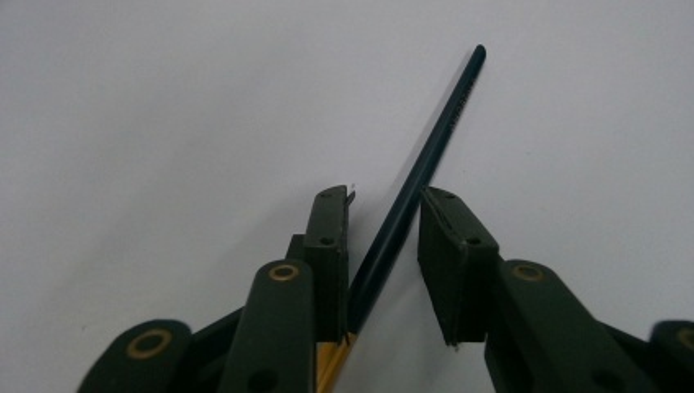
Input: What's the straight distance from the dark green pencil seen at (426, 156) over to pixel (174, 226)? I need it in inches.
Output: 3.3
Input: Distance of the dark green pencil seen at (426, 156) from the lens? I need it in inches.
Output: 4.6
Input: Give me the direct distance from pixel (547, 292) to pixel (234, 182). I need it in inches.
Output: 3.7
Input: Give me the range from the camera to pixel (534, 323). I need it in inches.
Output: 2.1
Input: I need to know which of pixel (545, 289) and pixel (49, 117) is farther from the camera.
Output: pixel (49, 117)
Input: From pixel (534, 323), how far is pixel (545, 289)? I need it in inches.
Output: 0.4
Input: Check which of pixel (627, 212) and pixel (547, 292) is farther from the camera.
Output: pixel (627, 212)
